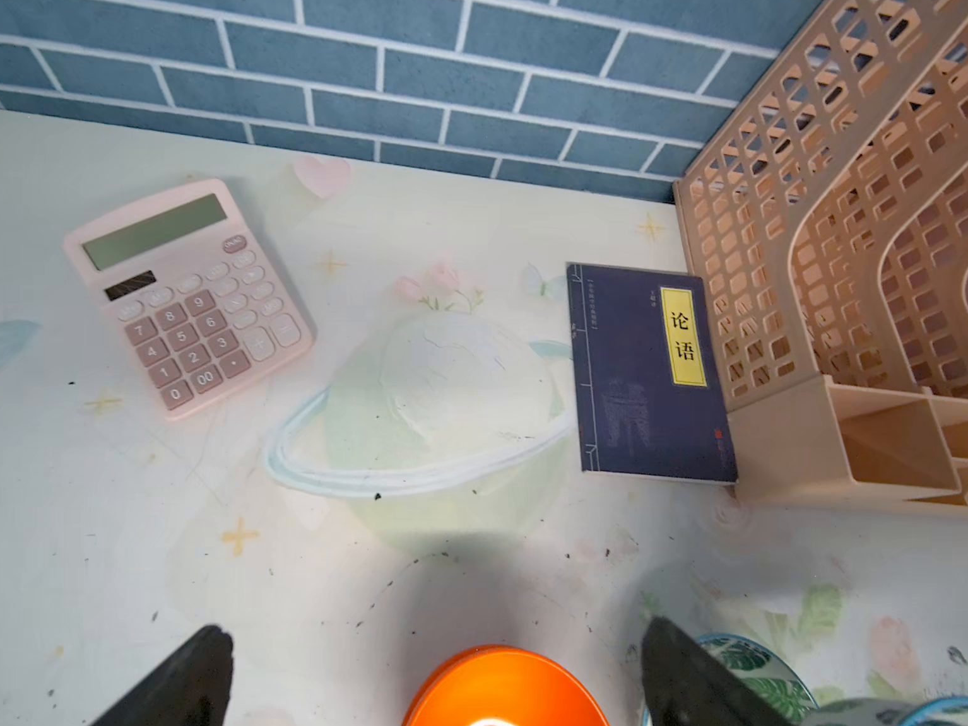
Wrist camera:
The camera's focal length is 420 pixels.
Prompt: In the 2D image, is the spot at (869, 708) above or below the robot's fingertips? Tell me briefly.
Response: The spot at (869, 708) appears below the robot's fingertips in the 2D image.

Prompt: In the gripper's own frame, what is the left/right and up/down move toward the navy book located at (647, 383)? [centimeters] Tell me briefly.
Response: Shift 18.5cm to the right and 7.6cm down.

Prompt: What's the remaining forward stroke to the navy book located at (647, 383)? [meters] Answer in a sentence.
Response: The approach-axis offset between the TCP and the navy book located at (647, 383) is 0.267m.

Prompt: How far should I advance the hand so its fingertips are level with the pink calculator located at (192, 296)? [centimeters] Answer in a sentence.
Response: To be level with the pink calculator located at (192, 296), the gripper must still advance 24.3cm.

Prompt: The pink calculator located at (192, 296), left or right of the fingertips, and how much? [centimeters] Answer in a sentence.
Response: The lateral offset of the pink calculator located at (192, 296) from the gripper fingertips is 17.6cm to the left.

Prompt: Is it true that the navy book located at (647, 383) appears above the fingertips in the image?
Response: Yes.

